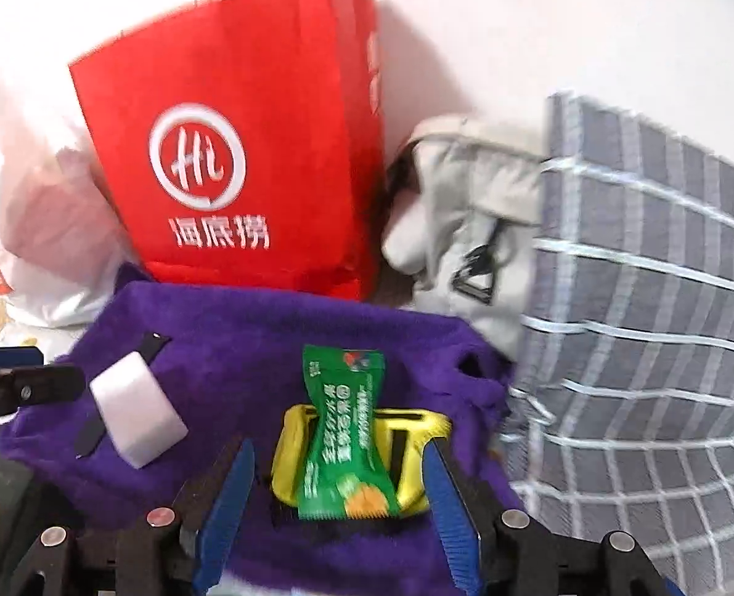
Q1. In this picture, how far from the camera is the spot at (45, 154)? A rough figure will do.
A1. About 25 centimeters

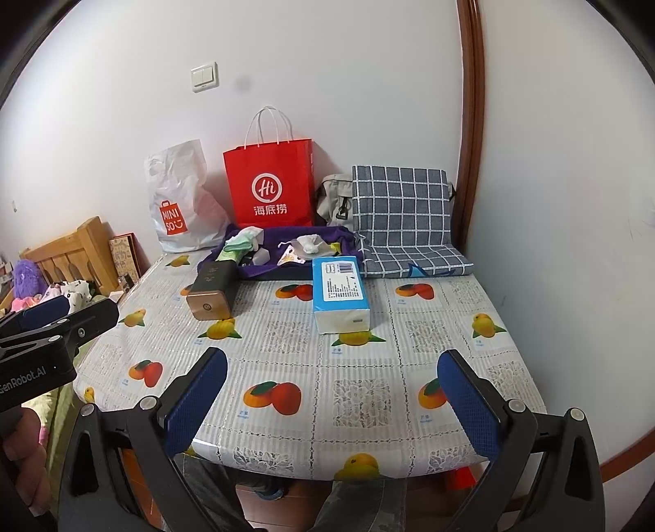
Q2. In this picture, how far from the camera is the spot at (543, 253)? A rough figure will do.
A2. About 41 centimeters

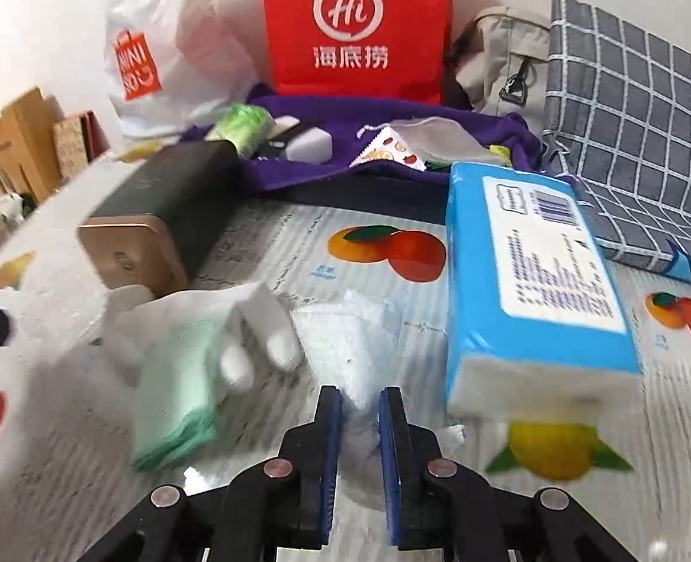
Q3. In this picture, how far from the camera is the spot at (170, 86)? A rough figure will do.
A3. About 39 centimeters

